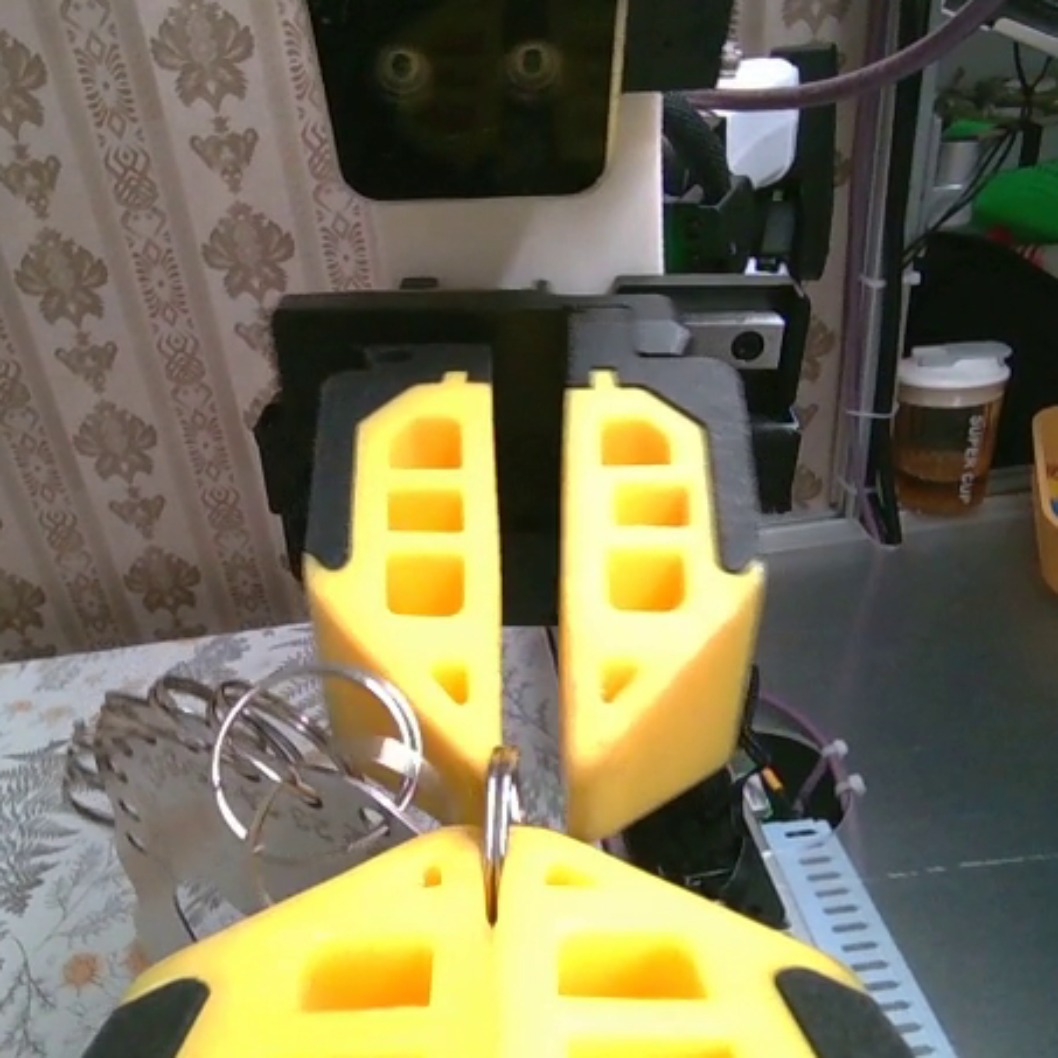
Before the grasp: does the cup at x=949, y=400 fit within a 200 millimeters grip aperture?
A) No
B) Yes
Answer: B)
